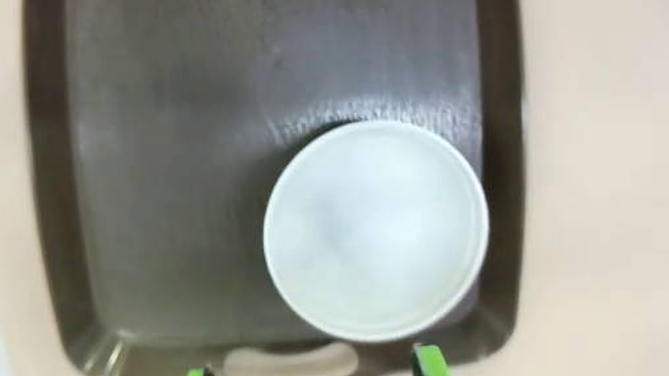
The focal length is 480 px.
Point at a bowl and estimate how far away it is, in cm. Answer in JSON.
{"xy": [375, 228], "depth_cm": 27.8}
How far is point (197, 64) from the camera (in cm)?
26.3
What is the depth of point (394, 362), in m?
0.280
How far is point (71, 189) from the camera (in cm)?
27.3
